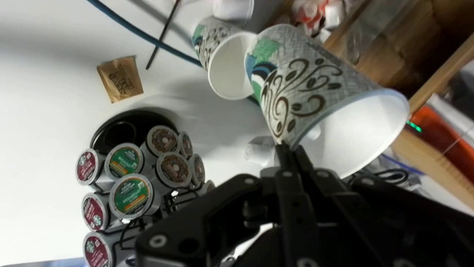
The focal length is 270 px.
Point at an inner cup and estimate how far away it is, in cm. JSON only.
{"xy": [229, 82], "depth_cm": 33.5}
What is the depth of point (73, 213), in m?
0.509
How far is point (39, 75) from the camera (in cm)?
34.8
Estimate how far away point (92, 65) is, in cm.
36.8
